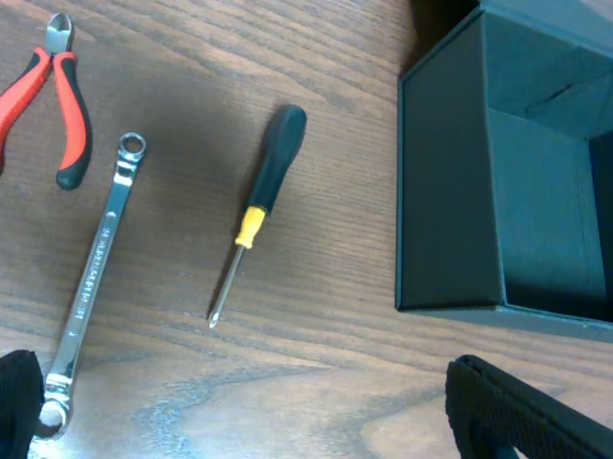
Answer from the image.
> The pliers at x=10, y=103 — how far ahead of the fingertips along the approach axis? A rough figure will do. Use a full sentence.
Along the tool axis, the pliers at x=10, y=103 sit beyond the tool tip by 16 centimeters.
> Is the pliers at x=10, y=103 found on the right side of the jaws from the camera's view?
No.
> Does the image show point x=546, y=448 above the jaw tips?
No.
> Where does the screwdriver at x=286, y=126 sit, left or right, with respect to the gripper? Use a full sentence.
To bring the tool in line with the screwdriver at x=286, y=126, nudge it right.
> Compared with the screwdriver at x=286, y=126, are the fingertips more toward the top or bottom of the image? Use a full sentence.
The fingertips are nearer the bottom of the image than the screwdriver at x=286, y=126.
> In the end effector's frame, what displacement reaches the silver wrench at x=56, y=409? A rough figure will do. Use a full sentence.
In the gripper's frame, the offset from the fingertips to the silver wrench at x=56, y=409 is 9 centimeters to the left, 10 centimeters down and 7 centimeters forward.
